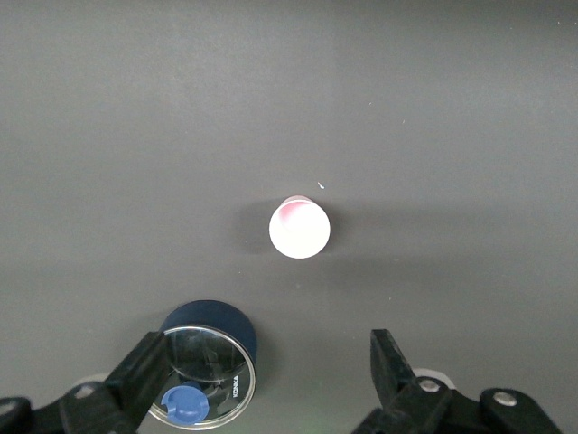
left or right to line up w/ the pink cup? Answer: right
How far does the hand need to go straight ahead to be even with the pink cup in cm? Answer: 31.7
